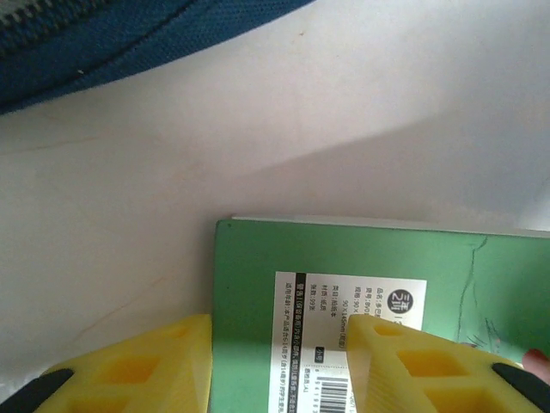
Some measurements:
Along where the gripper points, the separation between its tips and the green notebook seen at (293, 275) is 5 millimetres.
